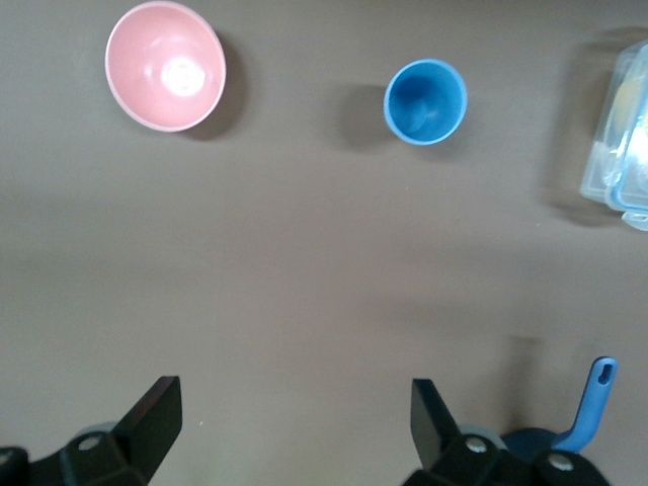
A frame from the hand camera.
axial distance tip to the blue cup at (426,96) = 14 in
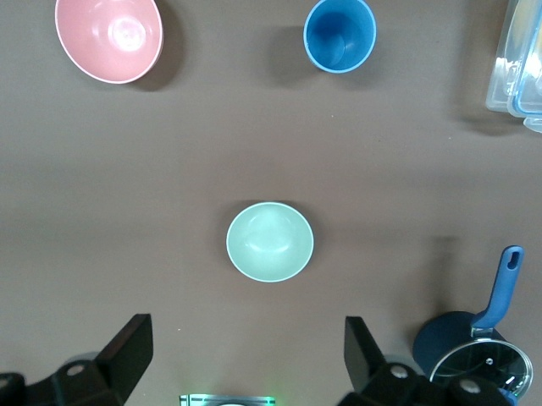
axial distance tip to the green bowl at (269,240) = 15 in
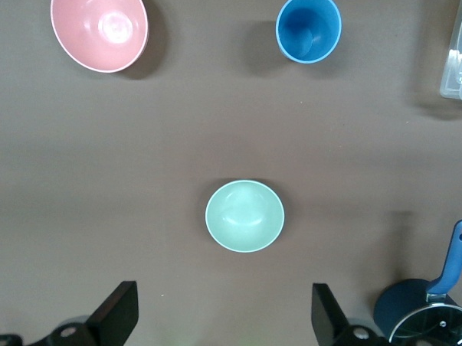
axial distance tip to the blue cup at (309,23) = 13 in
